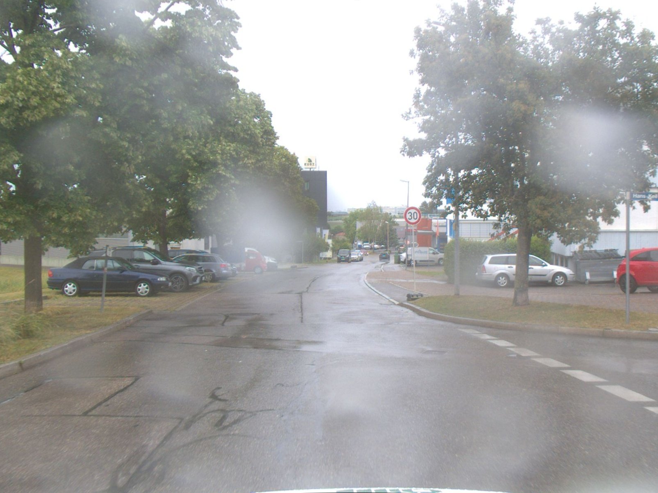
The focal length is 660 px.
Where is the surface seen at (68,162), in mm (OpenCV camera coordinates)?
(-4968, -1531, 12890)

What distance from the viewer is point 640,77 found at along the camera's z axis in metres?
13.6

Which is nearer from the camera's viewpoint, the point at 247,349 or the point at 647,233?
the point at 247,349

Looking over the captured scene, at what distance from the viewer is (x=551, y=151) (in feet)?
46.3

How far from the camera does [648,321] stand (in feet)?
39.5

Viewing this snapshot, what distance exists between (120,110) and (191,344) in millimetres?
5165

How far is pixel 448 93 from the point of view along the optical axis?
14978mm

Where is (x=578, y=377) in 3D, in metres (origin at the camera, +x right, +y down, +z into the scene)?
(2.97, 1.48, 7.79)

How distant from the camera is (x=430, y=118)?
594 inches

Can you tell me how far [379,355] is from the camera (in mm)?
9243

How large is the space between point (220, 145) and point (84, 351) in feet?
60.9

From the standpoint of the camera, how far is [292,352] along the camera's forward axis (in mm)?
9862

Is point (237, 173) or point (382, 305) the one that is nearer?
point (382, 305)

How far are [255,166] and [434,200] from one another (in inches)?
527

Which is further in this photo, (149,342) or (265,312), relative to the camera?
(265,312)

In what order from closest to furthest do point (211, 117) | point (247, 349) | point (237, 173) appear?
point (247, 349) < point (211, 117) < point (237, 173)

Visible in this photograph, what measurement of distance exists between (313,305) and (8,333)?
10.5 metres

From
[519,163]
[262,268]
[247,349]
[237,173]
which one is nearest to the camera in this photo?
[247,349]

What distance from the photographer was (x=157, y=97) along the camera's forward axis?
13.5 metres

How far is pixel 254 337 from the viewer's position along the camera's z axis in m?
12.0

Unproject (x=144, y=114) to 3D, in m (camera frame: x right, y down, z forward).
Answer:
(-3.76, -2.57, 13.70)

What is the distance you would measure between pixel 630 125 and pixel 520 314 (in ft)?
14.5

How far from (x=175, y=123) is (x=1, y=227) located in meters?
3.93
